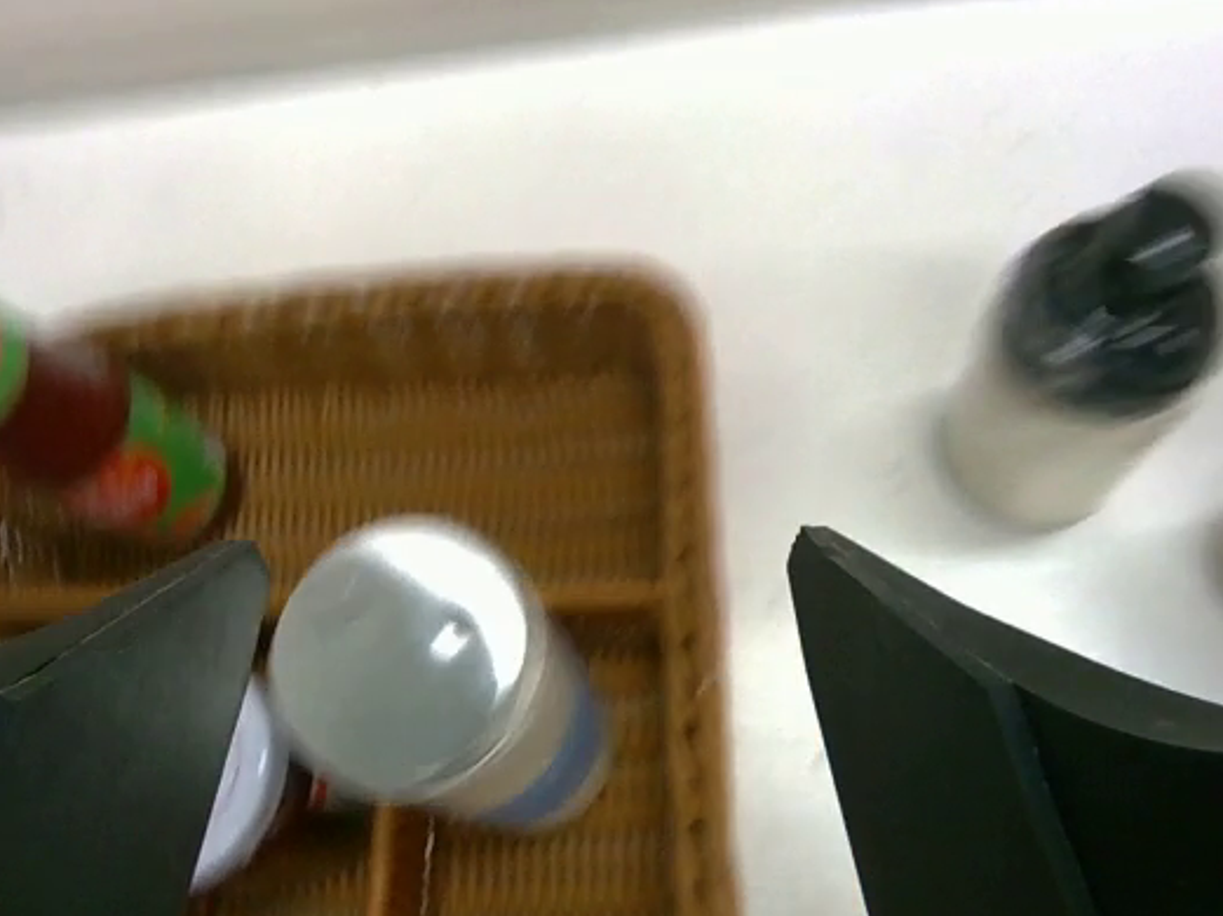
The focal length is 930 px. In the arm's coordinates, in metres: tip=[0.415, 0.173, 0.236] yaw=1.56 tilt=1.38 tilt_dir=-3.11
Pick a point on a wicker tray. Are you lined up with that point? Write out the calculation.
Wicker tray: pixel (529, 409)
Where the gripper would land, going straight down: (654, 733)
Gap right in the image: about -0.050 m
Gap up in the image: about 0.141 m
Image right, in the arm's axes = (cos(yaw), sin(yaw)) = (cos(1.56), sin(1.56)) = (0.011, 1.000)
Image up, in the arm's axes = (-sin(yaw), cos(yaw)) = (-1.000, 0.011)
Move = gap right * image right + gap up * image up = -0.050 * (0.011, 1.000) + 0.141 * (-1.000, 0.011) = (-0.142, -0.048) m
Target = tip + move = (0.415, 0.173) + (-0.142, -0.048) = (0.273, 0.125) m
Length of the move = sqrt((-0.142)^2 + (-0.048)^2) = 0.150 m
Lined up (within 0.02 m)? 0.150 >= 0.02, so no
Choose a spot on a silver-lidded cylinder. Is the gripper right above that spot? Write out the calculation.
Silver-lidded cylinder: pixel (428, 687)
Where the gripper would land, going straight down: (654, 733)
Gap right in the image: about -0.034 m
Gap up in the image: about -0.007 m (measured in the arm's xy plane; from this camera angle, the point appears above the landing spot)
Image right, in the arm's axes = (cos(yaw), sin(yaw)) = (cos(1.56), sin(1.56)) = (0.011, 1.000)
Image up, in the arm's axes = (-sin(yaw), cos(yaw)) = (-1.000, 0.011)
Move = gap right * image right + gap up * image up = -0.034 * (0.011, 1.000) + (-0.007) * (-1.000, 0.011) = (0.007, -0.034) m
Target = tip + move = (0.415, 0.173) + (0.007, -0.034) = (0.422, 0.139) m
Length of the move = sqrt(0.007^2 + (-0.034)^2) = 0.035 m
Lined up (within 0.02 m)? 0.035 >= 0.02, so no
